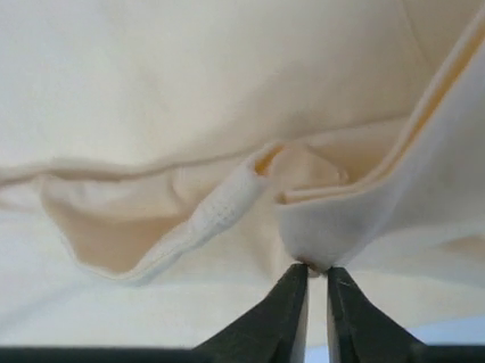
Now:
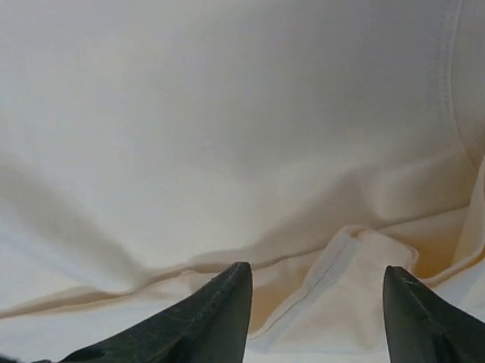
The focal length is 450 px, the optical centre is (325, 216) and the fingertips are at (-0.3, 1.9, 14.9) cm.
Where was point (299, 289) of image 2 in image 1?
[186, 225]
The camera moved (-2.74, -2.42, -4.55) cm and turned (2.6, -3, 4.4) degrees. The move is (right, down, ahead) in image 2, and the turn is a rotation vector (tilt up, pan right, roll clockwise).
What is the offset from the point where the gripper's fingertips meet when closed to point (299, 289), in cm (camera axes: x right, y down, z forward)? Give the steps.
Same point in image 1: (186, 225)
Lens distortion: small
Corrected for the turn = (186, 225) rotated by (-2.6, 3, -4.4) degrees = (213, 255)
Disparity in x = 213 − 299 = -86 px
Pixels from centre = 213 − 325 = -112 px
Depth = (focal length × move right − pixels from centre × move ahead) / disparity = (450 × (-2.74) − (-112) × (-4.55)) / (-86) = (-1233 − 509.6) / (-86) = -1742.6 / (-86) = 20.3 cm
Right of the camera = (x − centre x) × depth / focal length = (299 − 325) × 20.3 / 450 = -1.2 cm
Down from the camera = (y − centre y) × depth / focal length = (289 − 216) × 20.3 / 450 = 3.3 cm
From the fingertips = (right, down, depth) − fingertips = (-1.2, 3.3, 20.3) − (-0.3, 1.9, 14.9) = (-0.9, 1.4, 5.4) cm
Between the fingers? no
